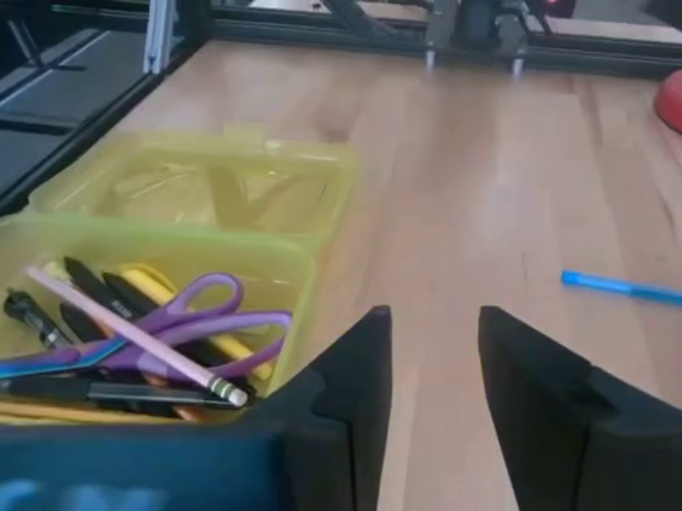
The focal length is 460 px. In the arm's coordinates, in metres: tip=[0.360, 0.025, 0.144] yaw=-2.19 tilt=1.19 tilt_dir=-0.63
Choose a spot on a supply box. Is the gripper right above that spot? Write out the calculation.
Supply box: pixel (274, 169)
Spot straight below the gripper: below the picture
Error right in the picture ≈ -0.119 m
Error up in the picture ≈ 0.287 m
Picture right, in the arm's axes = (cos(yaw), sin(yaw)) = (cos(-2.19), sin(-2.19)) = (-0.580, -0.814)
Picture up, in the arm's axes = (-sin(yaw), cos(yaw)) = (0.814, -0.580)
Move = error right × picture right + error up × picture up = -0.119 × (-0.580, -0.814) + 0.287 × (0.814, -0.580) = (0.303, -0.070) m
New position = tip + move = (0.360, 0.025) + (0.303, -0.070) = (0.663, -0.045) m
Distance to move = √(0.303² + (-0.070)²) = 0.311 m
Lined up (within 0.02 m)? 0.311 ≥ 0.02, so no
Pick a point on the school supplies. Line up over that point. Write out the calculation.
School supplies: pixel (131, 334)
Spot straight below the gripper: below the picture
Error right in the picture ≈ -0.155 m
Error up in the picture ≈ 0.088 m
Picture right, in the arm's axes = (cos(yaw), sin(yaw)) = (cos(-2.19), sin(-2.19)) = (-0.580, -0.814)
Picture up, in the arm's axes = (-sin(yaw), cos(yaw)) = (0.814, -0.580)
Move = error right × picture right + error up × picture up = -0.155 × (-0.580, -0.814) + 0.088 × (0.814, -0.580) = (0.162, 0.075) m
New position = tip + move = (0.360, 0.025) + (0.162, 0.075) = (0.522, 0.100) m
Distance to move = √(0.162² + 0.075²) = 0.179 m
Lined up before moving (within 0.02 m)? 0.179 ≥ 0.02, so no
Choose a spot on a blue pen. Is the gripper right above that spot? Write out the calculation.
Blue pen: pixel (678, 297)
Spot straight below the gripper: below the picture
Error right in the picture ≈ 0.186 m
Error up in the picture ≈ 0.149 m
Picture right, in the arm's axes = (cos(yaw), sin(yaw)) = (cos(-2.19), sin(-2.19)) = (-0.580, -0.814)
Picture up, in the arm's axes = (-sin(yaw), cos(yaw)) = (0.814, -0.580)
Move = error right × picture right + error up × picture up = 0.186 × (-0.580, -0.814) + 0.149 × (0.814, -0.580) = (0.013, -0.238) m
New position = tip + move = (0.360, 0.025) + (0.013, -0.238) = (0.373, -0.213) m
Distance to move = √(0.013² + (-0.238)²) = 0.238 m
Lined up (within 0.02 m)? 0.238 ≥ 0.02, so no
